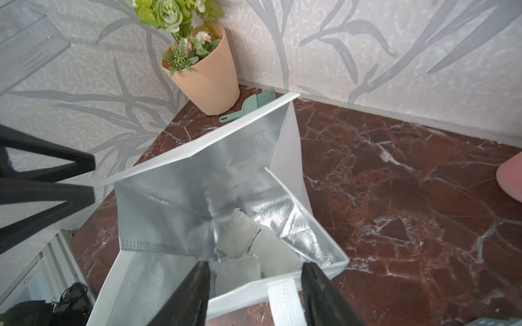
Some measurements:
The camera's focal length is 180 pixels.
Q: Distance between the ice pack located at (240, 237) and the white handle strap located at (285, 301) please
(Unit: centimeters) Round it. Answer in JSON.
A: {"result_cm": 27}
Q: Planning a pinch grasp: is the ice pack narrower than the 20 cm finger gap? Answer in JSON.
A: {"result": true}
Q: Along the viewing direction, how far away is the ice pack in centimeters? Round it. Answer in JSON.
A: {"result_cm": 38}
